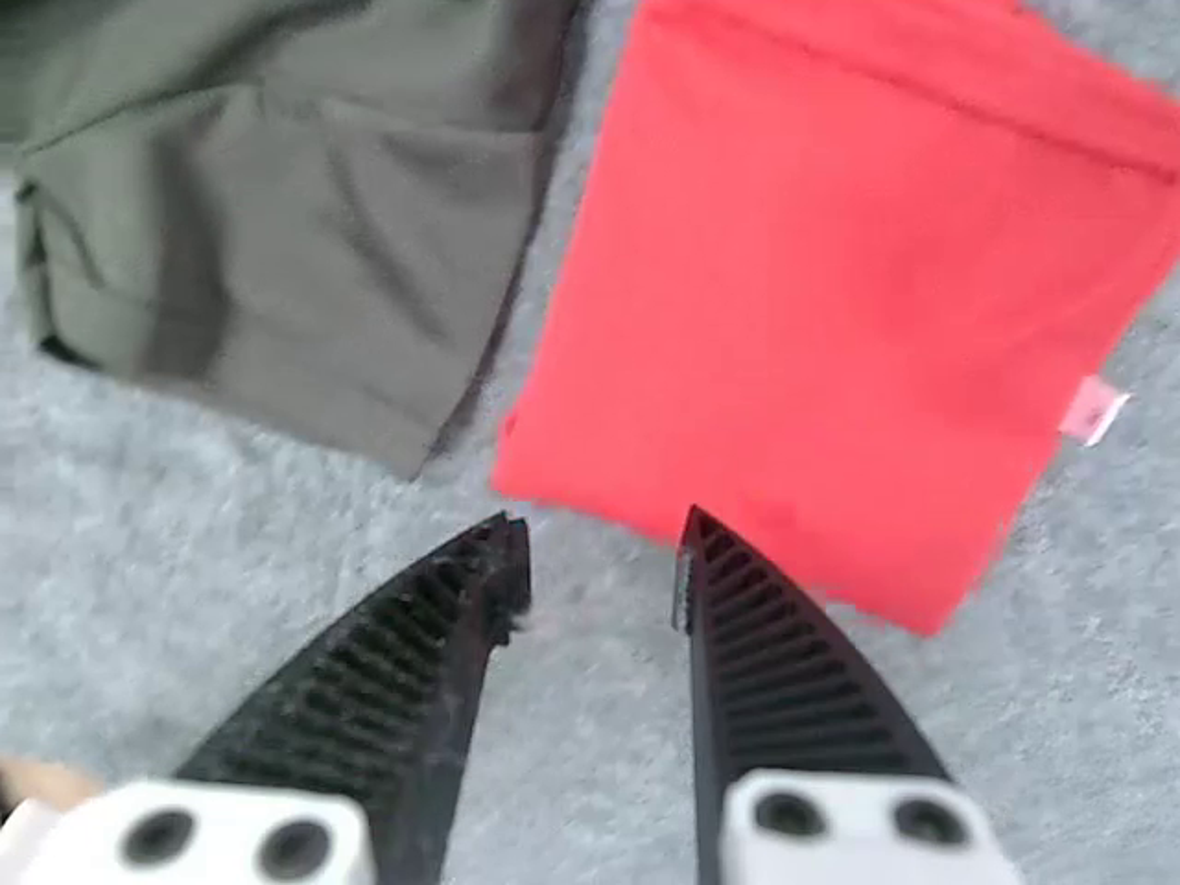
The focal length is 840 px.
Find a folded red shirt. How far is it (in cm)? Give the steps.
Location: (847, 279)
Endpoints: (586, 190), (1101, 361)
Apparent size = sqrt((1101 - 586)^2 + (361 - 190)^2) = 543 px
Actual size ≈ 14.3 cm
Depth = focal length * actual size / apparent size = 840 * 14.3 / 543 = 22.1 cm
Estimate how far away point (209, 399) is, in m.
0.235
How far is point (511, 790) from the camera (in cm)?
29.0
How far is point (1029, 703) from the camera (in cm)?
30.1
